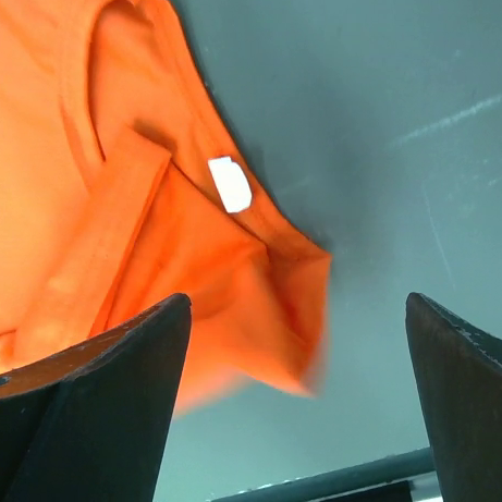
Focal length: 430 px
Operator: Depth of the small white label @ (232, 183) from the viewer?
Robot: approximately 20.8 cm
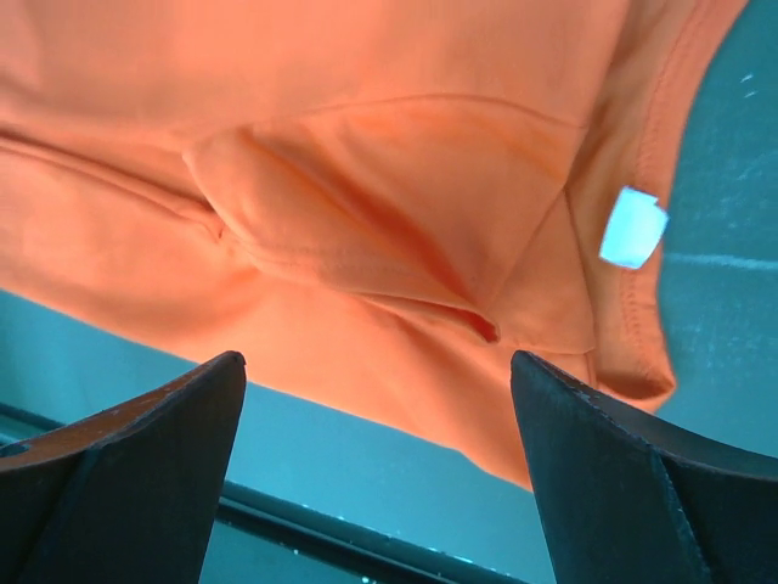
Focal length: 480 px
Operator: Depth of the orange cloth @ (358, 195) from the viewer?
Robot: approximately 20.5 cm
